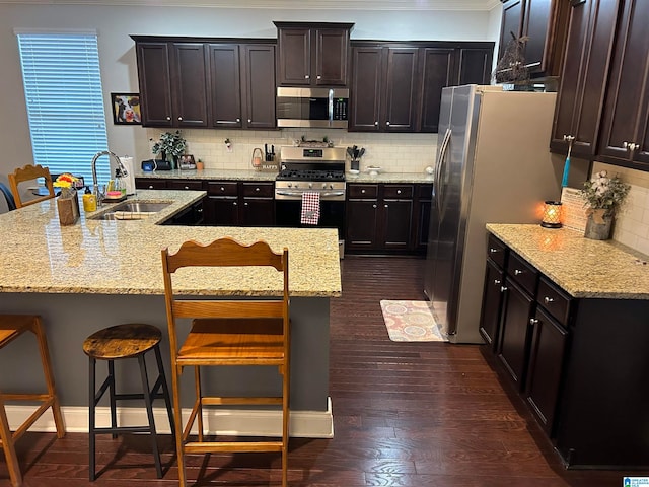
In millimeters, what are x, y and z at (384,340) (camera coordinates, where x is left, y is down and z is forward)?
(-441, 708, 3387)

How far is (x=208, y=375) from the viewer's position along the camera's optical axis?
2297 mm

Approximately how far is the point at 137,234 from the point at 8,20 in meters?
4.38

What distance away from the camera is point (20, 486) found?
2.04 m

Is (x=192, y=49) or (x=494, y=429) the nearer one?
(x=494, y=429)

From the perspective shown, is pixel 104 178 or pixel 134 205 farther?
pixel 104 178

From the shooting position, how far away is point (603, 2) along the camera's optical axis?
240 cm

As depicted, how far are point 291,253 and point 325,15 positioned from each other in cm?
388

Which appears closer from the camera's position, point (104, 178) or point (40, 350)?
point (40, 350)

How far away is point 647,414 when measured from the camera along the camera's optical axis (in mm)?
2084

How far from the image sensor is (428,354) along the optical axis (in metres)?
3.21

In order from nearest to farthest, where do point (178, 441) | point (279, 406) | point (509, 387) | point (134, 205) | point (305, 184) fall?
point (178, 441) < point (279, 406) < point (509, 387) < point (134, 205) < point (305, 184)

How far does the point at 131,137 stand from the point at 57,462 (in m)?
4.29

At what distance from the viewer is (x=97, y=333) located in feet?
6.89

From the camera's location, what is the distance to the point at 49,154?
573cm

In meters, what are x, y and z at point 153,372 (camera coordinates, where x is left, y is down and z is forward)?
(0.86, 0.65, 2.33)

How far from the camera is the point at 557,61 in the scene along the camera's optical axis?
2.88 m

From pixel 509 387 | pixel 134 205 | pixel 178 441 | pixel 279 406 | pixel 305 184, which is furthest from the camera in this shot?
pixel 305 184

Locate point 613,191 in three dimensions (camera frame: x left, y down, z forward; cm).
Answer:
(-165, -30, 265)

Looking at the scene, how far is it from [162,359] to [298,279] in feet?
2.80

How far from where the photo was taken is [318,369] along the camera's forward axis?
2.29 meters

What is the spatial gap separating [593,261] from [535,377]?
0.66 metres

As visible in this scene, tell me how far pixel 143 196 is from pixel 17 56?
319 cm
